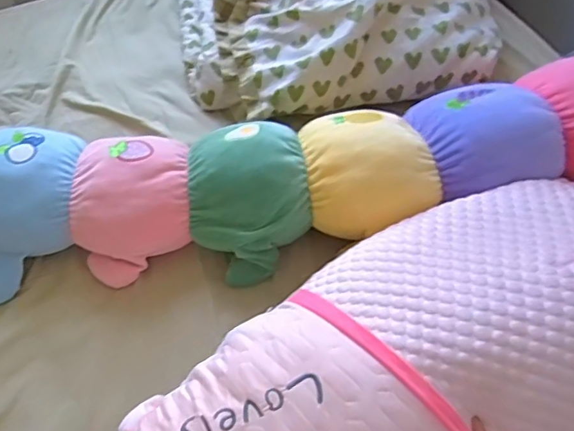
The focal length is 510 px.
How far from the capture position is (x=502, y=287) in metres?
0.632

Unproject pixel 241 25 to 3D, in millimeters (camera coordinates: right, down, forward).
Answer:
(-95, -361, 1006)

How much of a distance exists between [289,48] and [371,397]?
24.64 inches

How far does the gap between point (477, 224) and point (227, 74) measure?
20.52 inches

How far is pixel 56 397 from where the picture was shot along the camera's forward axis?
0.678 m

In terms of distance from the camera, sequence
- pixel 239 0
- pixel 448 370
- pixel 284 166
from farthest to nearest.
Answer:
pixel 239 0
pixel 284 166
pixel 448 370

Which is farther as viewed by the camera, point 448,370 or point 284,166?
point 284,166

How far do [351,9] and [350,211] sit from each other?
15.15 inches

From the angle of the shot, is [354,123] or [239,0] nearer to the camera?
[354,123]

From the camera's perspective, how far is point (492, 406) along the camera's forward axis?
1.930 ft

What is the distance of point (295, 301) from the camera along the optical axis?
0.681m

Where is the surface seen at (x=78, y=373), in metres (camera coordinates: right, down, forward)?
(-0.305, 0.232, 0.696)

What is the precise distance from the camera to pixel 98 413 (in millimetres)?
675

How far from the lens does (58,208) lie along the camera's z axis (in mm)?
748

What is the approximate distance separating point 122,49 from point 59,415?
78.6 centimetres

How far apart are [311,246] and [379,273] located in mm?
185

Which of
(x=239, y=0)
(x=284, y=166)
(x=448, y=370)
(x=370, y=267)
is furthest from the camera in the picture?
(x=239, y=0)

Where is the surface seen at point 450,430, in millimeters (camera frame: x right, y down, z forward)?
(164, 226, 568)

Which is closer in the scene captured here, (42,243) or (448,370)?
(448,370)

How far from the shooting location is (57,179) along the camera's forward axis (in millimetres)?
738

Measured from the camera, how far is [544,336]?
0.600 meters

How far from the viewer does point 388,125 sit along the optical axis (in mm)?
806

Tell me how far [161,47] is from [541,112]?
2.388ft
